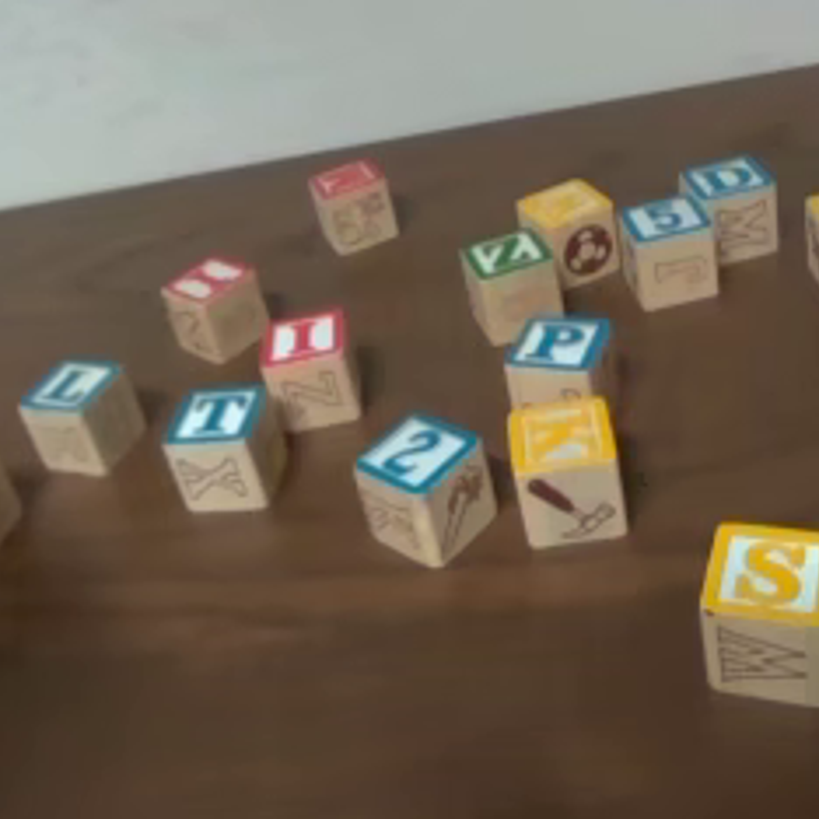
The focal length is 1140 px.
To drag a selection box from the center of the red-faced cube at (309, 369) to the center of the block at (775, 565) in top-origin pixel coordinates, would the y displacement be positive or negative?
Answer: Positive
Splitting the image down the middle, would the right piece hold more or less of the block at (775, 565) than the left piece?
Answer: More
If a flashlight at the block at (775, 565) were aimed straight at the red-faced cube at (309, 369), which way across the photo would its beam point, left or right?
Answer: Left
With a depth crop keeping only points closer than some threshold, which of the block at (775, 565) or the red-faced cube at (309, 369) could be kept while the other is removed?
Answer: The block
